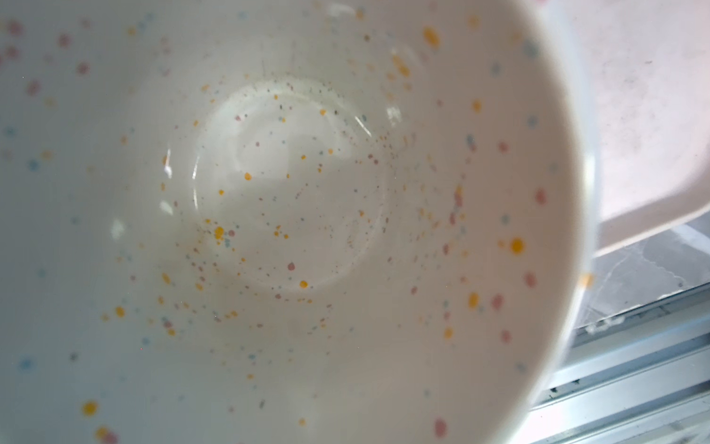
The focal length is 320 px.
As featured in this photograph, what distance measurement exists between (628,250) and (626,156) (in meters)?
0.045

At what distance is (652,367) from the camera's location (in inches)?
7.19

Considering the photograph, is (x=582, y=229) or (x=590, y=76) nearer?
(x=582, y=229)

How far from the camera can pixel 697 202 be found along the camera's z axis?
0.489 feet

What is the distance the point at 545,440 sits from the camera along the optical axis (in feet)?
0.596

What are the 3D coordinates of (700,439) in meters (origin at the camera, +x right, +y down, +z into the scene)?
(0.199, 0.118, 0.191)

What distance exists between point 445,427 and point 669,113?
0.169 meters

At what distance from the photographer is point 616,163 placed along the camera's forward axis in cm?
14.8

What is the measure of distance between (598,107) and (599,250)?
2.21 inches

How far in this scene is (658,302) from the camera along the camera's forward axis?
180mm

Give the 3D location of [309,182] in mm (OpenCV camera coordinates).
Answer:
(-17, -13, 116)

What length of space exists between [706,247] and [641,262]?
0.034 meters

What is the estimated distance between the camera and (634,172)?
15.0 cm

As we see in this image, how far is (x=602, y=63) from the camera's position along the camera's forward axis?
0.454 ft

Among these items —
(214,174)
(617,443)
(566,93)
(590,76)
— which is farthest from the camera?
(617,443)

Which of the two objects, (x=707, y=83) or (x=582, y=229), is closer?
(x=582, y=229)

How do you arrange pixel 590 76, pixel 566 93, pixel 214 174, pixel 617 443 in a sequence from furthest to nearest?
pixel 617 443 → pixel 590 76 → pixel 214 174 → pixel 566 93

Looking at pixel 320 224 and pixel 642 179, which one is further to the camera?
pixel 642 179

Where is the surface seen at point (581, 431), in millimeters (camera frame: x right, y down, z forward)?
(128, 112, 184)

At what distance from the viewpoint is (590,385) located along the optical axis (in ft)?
0.590

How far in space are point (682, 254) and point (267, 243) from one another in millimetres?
202

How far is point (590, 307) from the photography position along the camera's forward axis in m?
0.166

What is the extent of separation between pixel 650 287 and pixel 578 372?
54 mm
